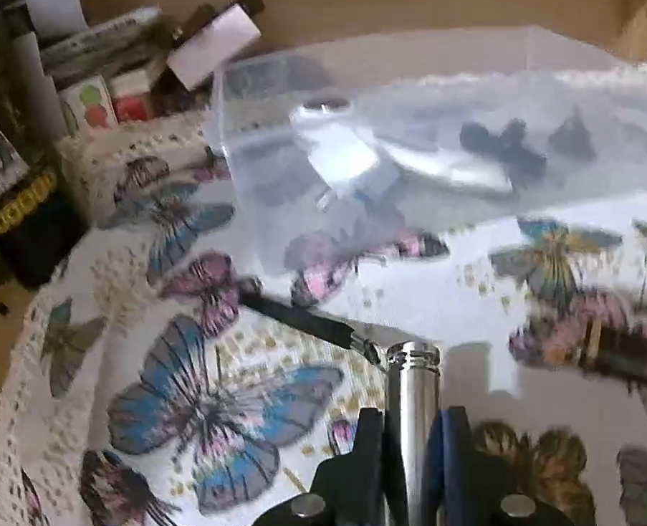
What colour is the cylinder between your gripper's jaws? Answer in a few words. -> Shiny silver
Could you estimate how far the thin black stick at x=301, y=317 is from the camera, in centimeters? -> 18.7 cm
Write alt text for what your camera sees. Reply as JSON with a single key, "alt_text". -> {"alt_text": "A robot gripper with a shiny metal cylinder between its black jaws, above a butterfly-patterned cloth with a clear plastic box on it."}
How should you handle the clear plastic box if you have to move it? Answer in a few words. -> Keep it level, without squeezing hard
